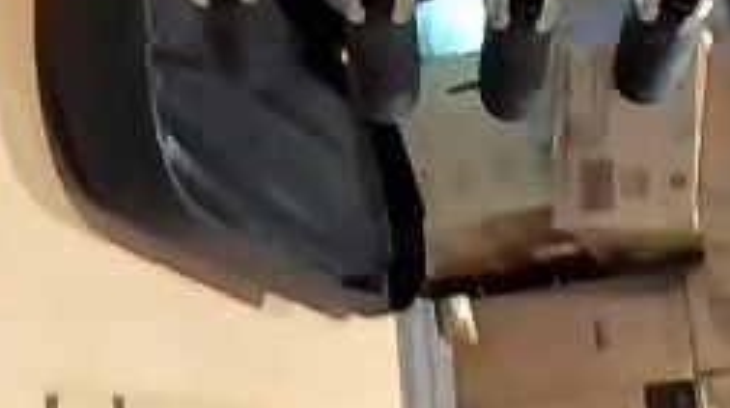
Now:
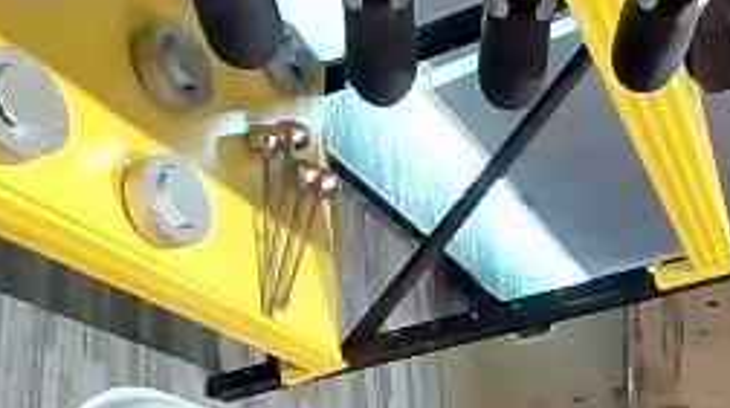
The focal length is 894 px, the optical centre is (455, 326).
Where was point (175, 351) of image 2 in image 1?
hidden
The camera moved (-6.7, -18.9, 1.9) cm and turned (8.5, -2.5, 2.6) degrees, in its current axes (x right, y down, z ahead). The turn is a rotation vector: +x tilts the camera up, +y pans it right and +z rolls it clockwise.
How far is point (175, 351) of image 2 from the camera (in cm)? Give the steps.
In image 1: hidden, so can't triangulate
Estimated depth ≈ 102.2 cm
